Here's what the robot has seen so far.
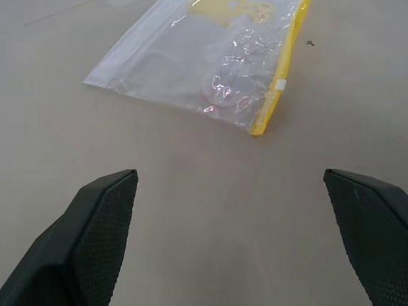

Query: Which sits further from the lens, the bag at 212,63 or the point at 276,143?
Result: The bag at 212,63.
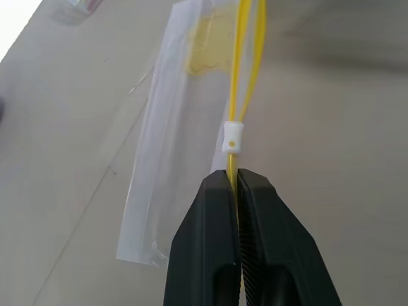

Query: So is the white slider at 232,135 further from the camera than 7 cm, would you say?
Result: Yes.
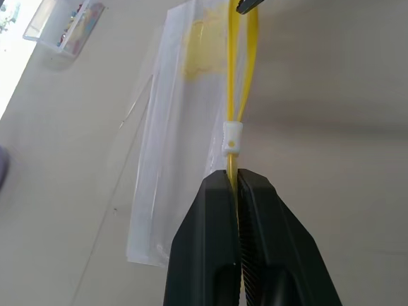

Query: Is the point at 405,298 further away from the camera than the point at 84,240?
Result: No.
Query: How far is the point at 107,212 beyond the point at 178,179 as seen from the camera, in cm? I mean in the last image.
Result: 3.2 cm.
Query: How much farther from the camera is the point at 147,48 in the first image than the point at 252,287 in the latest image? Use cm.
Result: 14.9 cm.
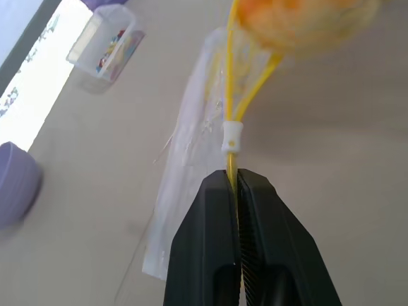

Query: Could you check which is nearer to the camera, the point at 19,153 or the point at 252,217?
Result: The point at 252,217.
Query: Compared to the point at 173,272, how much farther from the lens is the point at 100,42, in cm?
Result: 33.9 cm.
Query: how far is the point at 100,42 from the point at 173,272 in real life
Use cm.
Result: 41.1 cm.
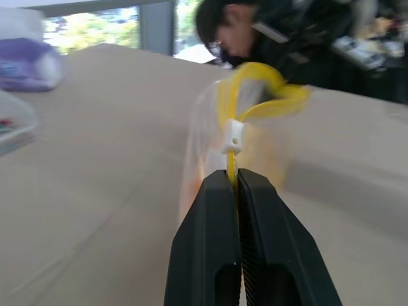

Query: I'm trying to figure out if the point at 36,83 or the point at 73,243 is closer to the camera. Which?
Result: The point at 73,243.
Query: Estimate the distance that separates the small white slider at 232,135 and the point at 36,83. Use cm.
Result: 46.0 cm.
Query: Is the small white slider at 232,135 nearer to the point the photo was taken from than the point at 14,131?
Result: Yes.
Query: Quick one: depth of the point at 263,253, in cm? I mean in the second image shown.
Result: 6.0 cm.
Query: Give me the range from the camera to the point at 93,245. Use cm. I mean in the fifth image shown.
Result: 23.7 cm.
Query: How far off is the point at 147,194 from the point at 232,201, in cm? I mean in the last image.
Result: 22.7 cm.
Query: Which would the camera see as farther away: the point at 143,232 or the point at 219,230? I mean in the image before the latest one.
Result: The point at 143,232.
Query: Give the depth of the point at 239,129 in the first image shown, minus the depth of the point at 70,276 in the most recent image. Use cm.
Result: -4.1 cm.
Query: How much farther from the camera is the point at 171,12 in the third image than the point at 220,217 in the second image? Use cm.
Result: 16.2 cm.
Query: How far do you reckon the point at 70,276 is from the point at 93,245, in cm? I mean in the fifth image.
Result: 3.0 cm.
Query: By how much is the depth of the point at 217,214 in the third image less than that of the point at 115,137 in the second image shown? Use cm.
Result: 14.5 cm.
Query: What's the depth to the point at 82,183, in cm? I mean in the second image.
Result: 21.6 cm.
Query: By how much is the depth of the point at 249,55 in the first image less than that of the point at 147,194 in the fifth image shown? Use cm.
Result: 7.8 cm.
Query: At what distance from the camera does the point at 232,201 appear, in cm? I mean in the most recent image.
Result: 7.3 cm.
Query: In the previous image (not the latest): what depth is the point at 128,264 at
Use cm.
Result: 20.9 cm.
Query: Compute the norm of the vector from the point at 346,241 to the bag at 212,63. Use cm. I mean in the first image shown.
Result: 15.6 cm.
